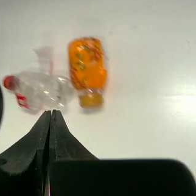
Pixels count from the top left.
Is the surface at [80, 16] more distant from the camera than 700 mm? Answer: no
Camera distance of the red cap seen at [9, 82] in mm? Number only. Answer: 485
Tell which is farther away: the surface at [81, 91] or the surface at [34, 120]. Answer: surface at [34, 120]
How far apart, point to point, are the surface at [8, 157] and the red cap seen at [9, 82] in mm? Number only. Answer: 439
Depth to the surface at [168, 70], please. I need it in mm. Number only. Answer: 412
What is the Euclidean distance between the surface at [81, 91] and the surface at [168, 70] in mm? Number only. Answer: 146
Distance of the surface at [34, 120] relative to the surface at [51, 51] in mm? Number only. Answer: 147
